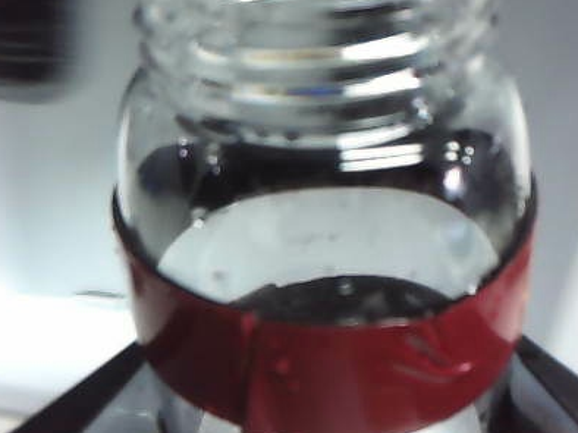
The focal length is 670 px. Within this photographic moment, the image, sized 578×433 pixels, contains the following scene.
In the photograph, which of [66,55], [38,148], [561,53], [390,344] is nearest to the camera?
[390,344]

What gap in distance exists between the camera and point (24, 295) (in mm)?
276

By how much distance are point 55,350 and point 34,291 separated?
0.03 meters

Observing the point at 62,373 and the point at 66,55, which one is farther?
the point at 62,373

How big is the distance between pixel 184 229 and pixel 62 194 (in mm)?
176

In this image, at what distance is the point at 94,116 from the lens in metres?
0.21

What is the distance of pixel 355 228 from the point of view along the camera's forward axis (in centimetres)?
7.8

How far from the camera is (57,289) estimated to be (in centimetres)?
27.1

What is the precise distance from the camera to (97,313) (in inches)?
11.22

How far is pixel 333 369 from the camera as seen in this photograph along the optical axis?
7.3 centimetres

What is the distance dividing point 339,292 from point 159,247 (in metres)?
0.02

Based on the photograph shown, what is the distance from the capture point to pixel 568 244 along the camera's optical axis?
0.583 ft

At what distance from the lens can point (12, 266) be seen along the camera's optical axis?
268 millimetres

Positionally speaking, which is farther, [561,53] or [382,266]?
[561,53]

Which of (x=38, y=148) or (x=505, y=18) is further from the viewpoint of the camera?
(x=38, y=148)

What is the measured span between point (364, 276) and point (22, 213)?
20.6 cm

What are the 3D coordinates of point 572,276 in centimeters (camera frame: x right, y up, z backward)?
(7.9, -1.7, -18.4)

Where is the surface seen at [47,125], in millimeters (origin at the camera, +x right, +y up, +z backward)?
(-80, 30, -223)

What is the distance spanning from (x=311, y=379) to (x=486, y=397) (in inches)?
1.06

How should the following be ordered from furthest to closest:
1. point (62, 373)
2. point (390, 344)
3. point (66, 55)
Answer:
point (62, 373) > point (66, 55) > point (390, 344)

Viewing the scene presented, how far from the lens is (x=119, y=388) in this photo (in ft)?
0.29

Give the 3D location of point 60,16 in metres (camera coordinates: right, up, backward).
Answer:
(-0.060, 0.053, -0.176)
